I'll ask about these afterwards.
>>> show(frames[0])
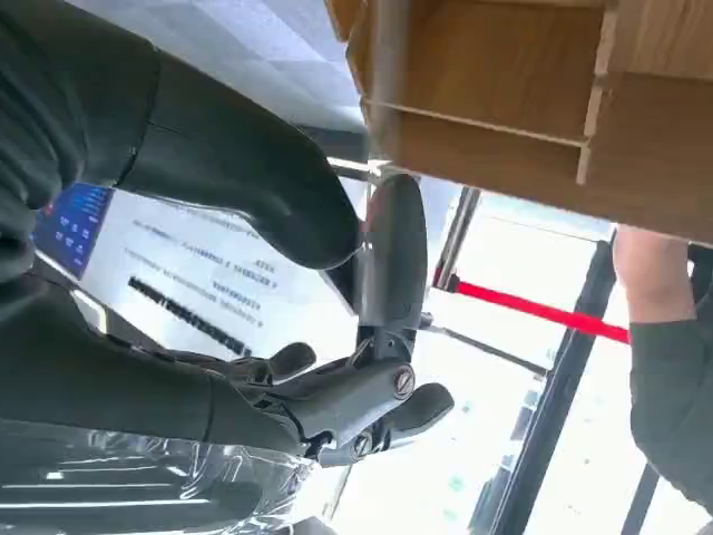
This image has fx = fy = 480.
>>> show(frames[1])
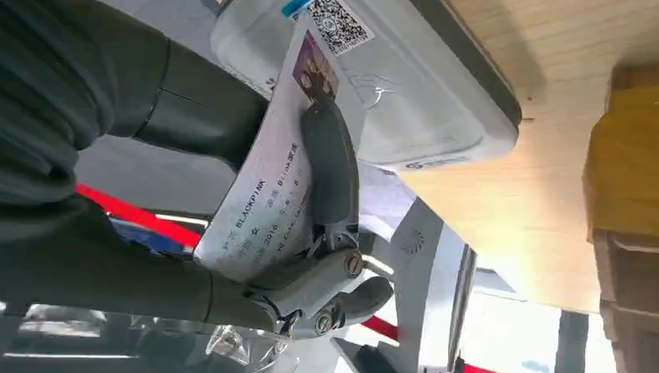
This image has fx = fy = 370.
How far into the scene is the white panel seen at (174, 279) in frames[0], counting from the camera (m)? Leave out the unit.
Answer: 4.02
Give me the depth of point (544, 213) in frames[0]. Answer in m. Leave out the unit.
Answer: 3.21
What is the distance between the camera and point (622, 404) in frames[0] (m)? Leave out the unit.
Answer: 3.01
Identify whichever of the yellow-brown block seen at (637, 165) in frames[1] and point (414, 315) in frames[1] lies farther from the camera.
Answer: point (414, 315) in frames[1]
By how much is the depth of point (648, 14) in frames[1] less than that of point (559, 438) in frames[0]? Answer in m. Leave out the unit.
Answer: 3.01
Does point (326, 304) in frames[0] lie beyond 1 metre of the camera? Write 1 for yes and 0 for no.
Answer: 1
